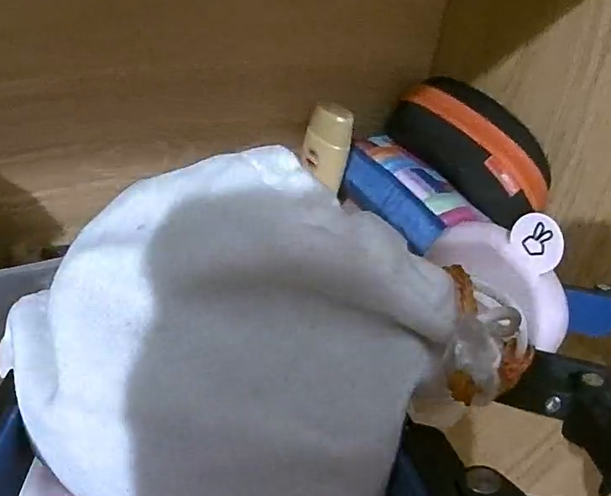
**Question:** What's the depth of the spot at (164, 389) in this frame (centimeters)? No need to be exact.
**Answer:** 8

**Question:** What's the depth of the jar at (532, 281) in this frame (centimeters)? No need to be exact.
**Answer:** 17

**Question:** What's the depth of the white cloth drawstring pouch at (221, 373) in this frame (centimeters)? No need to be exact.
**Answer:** 8

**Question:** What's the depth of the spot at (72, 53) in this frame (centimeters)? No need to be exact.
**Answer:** 29

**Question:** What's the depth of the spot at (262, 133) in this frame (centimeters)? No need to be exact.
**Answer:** 42

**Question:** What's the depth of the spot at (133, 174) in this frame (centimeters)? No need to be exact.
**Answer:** 37

